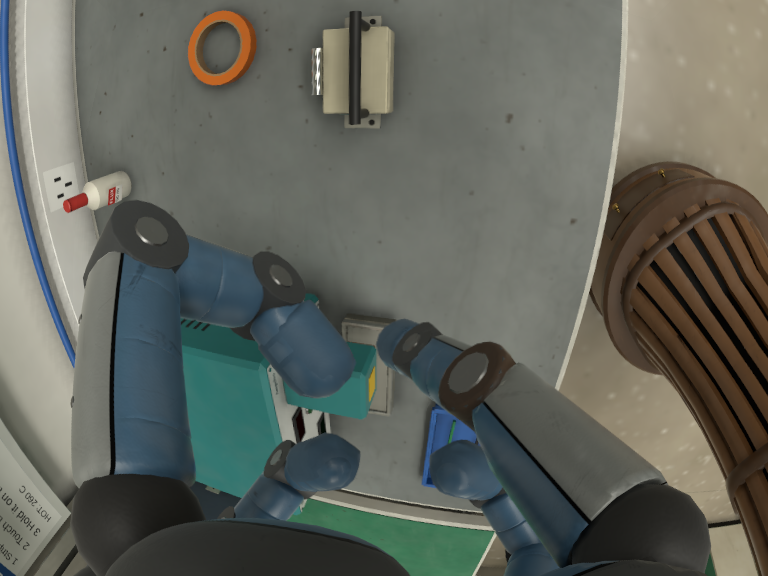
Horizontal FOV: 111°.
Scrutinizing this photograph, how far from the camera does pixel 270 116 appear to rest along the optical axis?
1.234ft

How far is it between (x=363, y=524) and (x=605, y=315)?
0.78 meters

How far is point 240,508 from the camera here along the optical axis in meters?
0.14

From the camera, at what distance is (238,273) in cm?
9.7

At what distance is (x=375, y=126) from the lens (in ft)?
1.18

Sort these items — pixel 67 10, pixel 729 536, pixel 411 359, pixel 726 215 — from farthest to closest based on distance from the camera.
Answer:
1. pixel 729 536
2. pixel 726 215
3. pixel 67 10
4. pixel 411 359

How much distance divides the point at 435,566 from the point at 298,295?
889mm

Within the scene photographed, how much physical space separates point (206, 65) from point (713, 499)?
283.1cm

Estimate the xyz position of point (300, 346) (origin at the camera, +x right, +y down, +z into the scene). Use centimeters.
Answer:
(-2.3, 1.6, 10.6)

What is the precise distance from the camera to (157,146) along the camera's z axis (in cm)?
42.0

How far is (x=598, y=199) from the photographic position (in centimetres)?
34.0

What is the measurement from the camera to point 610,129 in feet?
1.01

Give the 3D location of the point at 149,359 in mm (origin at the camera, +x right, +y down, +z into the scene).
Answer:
(-40, 12, 59)

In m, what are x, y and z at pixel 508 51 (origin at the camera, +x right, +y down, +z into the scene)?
(0.112, -0.212, 0.300)

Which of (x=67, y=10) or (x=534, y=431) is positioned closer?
(x=534, y=431)

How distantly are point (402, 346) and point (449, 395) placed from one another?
0.05 meters

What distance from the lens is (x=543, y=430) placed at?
6.7 cm

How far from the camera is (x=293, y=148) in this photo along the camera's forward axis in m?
0.39

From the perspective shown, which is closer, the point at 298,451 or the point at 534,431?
the point at 534,431

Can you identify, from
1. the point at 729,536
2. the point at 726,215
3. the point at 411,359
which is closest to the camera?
the point at 411,359

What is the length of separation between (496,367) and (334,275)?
1.197 ft

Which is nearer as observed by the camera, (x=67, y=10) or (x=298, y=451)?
(x=298, y=451)

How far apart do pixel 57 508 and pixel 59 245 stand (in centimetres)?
43.5
